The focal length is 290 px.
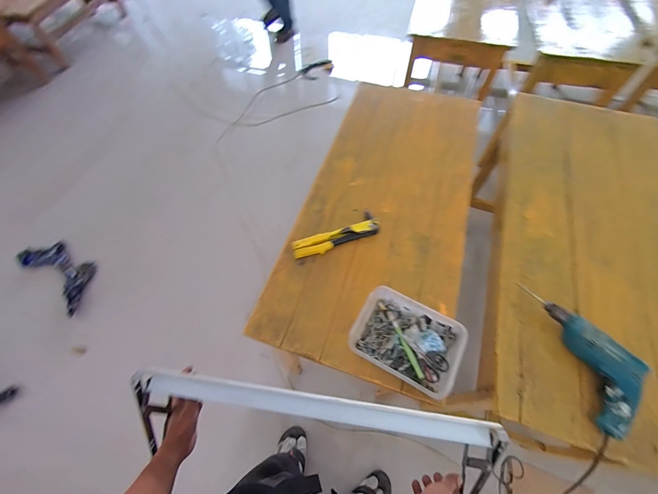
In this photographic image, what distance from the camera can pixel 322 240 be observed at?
0.806 metres

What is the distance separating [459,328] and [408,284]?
158 mm

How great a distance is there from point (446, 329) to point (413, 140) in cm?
64.4

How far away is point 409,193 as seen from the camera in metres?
0.906

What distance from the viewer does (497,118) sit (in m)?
2.227

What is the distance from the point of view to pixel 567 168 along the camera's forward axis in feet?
3.082

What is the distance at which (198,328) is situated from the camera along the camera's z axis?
1.621 meters

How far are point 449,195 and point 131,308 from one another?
5.228 ft

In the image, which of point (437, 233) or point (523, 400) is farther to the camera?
point (437, 233)

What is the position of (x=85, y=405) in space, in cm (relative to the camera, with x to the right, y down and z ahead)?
(-115.1, 74.8, 139.1)

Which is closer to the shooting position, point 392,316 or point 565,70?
point 392,316

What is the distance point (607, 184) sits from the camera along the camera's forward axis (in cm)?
90.3

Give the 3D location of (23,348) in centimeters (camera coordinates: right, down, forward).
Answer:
(-136.8, 45.4, 132.0)

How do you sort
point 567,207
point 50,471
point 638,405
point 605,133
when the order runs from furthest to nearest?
point 50,471 → point 605,133 → point 567,207 → point 638,405

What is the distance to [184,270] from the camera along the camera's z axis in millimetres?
1645

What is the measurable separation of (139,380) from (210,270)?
1.239m

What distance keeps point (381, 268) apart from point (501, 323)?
1.012 feet

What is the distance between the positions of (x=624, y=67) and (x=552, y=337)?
142.1 cm

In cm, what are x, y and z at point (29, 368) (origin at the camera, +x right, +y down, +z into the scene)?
(-130.5, 52.8, 128.4)

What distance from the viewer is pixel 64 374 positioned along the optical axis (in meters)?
1.334

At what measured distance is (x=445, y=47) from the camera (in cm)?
146.6

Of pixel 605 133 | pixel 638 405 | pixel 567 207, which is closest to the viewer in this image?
pixel 638 405

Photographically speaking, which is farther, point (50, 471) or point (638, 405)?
point (50, 471)
